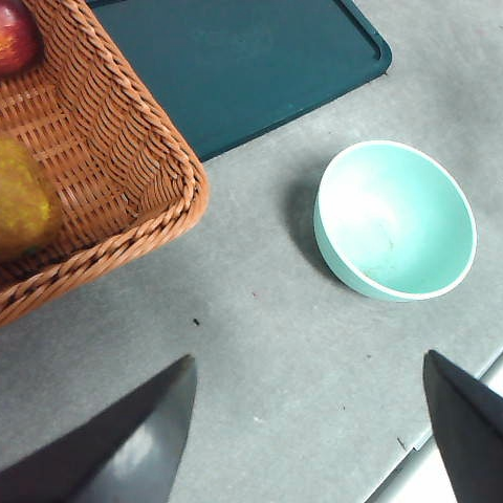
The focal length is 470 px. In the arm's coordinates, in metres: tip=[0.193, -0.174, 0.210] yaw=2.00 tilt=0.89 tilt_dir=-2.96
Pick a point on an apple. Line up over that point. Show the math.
Apple: pixel (4, 36)
Going straight down, the gripper lands at: (223, 446)
Error right in the image: about -0.154 m
Error up in the image: about 0.209 m
Image right, in the arm's axes = (cos(yaw), sin(yaw)) = (cos(2.00), sin(2.00)) = (-0.416, 0.909)
Image up, in the arm's axes = (-sin(yaw), cos(yaw)) = (-0.909, -0.416)
Move = error right * image right + error up * image up = -0.154 * (-0.416, 0.909) + 0.209 * (-0.909, -0.416) = (-0.126, -0.227) m
New position = tip + move = (0.193, -0.174) + (-0.126, -0.227) = (0.067, -0.401) m
Length of the move = sqrt((-0.126)^2 + (-0.227)^2) = 0.260 m
Lined up to begin with (within 0.02 m)? 0.260 >= 0.02, so no
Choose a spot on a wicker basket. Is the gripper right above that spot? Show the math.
Wicker basket: pixel (126, 173)
Going straight down, the gripper lands at: (223, 446)
Error right in the image: about -0.080 m
Error up in the image: about 0.157 m
Image right, in the arm's axes = (cos(yaw), sin(yaw)) = (cos(2.00), sin(2.00)) = (-0.416, 0.909)
Image up, in the arm's axes = (-sin(yaw), cos(yaw)) = (-0.909, -0.416)
Move = error right * image right + error up * image up = -0.080 * (-0.416, 0.909) + 0.157 * (-0.909, -0.416) = (-0.109, -0.138) m
New position = tip + move = (0.193, -0.174) + (-0.109, -0.138) = (0.084, -0.312) m
Length of the move = sqrt((-0.109)^2 + (-0.138)^2) = 0.176 m
Lined up (within 0.02 m)? 0.176 >= 0.02, so no
